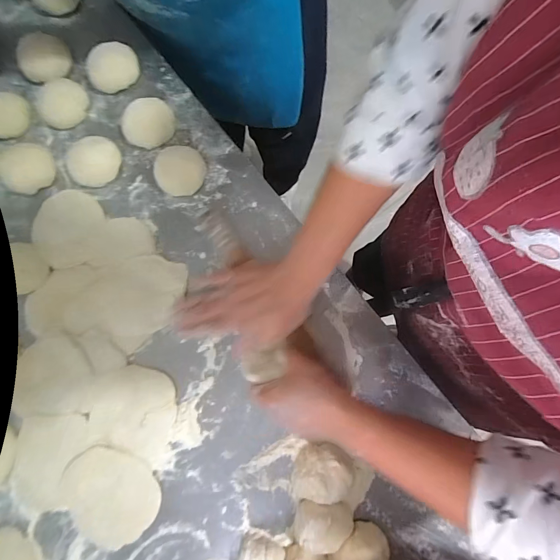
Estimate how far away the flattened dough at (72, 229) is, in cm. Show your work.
Edge pixels: (68, 189), (68, 267)
Real size ≈ 10.3 cm
Apparent size = 267 - 189 = 78 px
Focal length ≈ 340 px
Distance = focal length * real size / apparent size = 340 * 10.3 / 78 = 44.9 cm
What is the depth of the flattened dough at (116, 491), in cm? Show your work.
Edge pixels: (110, 447), (110, 550)
Real size ≈ 11.7 cm
Apparent size = 550 - 447 = 103 px
Distance = focal length * real size / apparent size = 340 * 11.7 / 103 = 38.6 cm
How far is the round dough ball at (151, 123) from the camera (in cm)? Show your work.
Edge pixels: (120, 123), (175, 123)
Real size ≈ 7.6 cm
Apparent size = 175 - 120 = 55 px
Distance = focal length * real size / apparent size = 340 * 7.6 / 55 = 47.0 cm
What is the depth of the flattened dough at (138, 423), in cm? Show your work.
Edge pixels: (152, 368), (152, 468)
Real size ≈ 11.9 cm
Apparent size = 468 - 368 = 100 px
Distance = focal length * real size / apparent size = 340 * 11.9 / 100 = 40.5 cm
